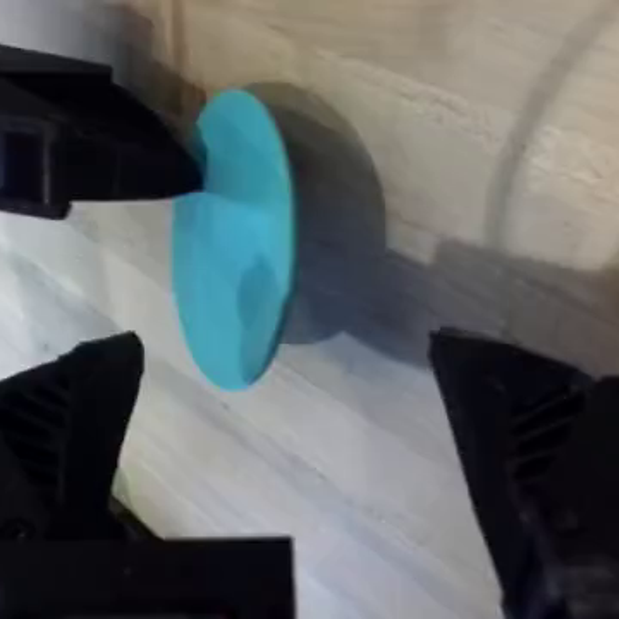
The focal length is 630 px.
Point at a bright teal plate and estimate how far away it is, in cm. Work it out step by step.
Position in the image: (234, 217)
Edges: (233, 91), (233, 389)
Size in pixels = 389 - 91 = 298 px
Real size ≈ 11.2 cm
Depth = focal length × real size / size in pixels = 630 × 11.2 / 298 = 23.7 cm
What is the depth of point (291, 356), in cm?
28.4
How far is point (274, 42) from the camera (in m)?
0.232
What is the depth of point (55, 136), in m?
0.219
